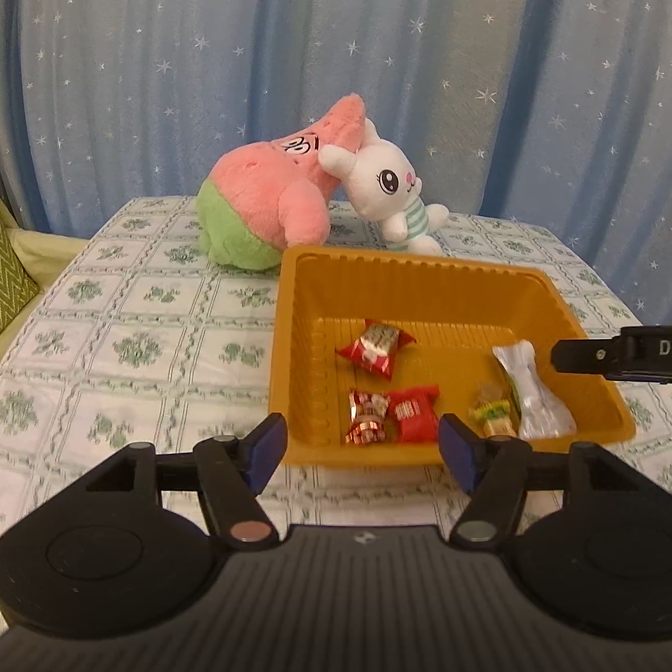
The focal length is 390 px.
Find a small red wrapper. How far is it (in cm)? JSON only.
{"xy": [376, 346], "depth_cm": 31.6}
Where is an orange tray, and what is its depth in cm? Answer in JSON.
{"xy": [462, 309], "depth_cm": 38.9}
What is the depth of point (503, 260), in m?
0.550
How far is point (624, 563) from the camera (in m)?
0.043
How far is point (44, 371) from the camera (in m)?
0.262
